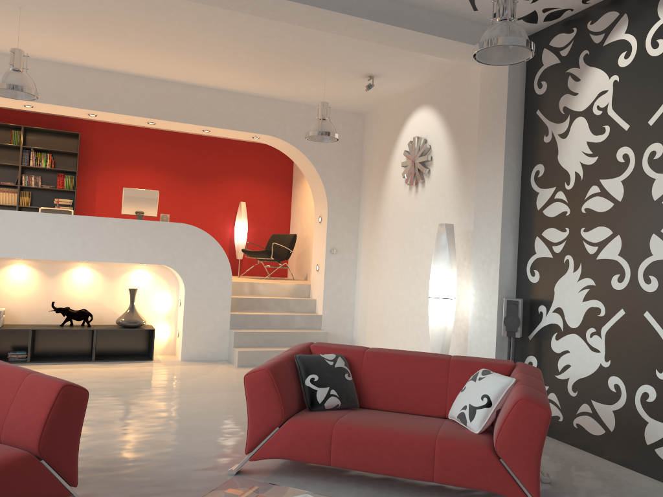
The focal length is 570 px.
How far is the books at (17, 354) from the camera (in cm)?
670.9
